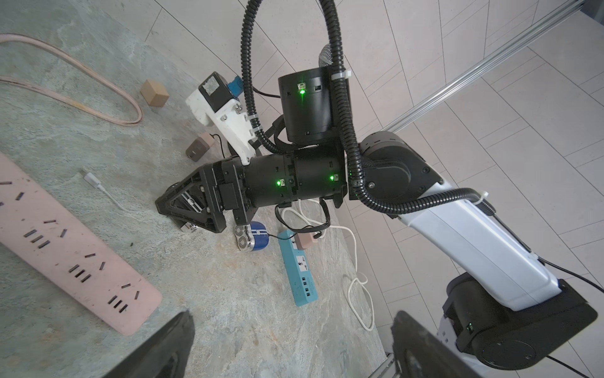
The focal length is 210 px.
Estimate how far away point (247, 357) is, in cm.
30.1
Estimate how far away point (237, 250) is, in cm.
37.2
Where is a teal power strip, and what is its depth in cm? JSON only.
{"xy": [294, 256], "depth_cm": 45.9}
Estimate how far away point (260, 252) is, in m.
0.417
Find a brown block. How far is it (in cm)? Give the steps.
Pixel: (153, 92)
Edge pixels: (147, 103), (161, 83)
Span in pixels = sqrt((161 - 147)^2 + (103 - 83)^2) = 24 px
True span ≈ 4.2 cm
Distance from the camera = focal length * true span / span in pixels = 210 * 4.2 / 24 = 36.8 cm
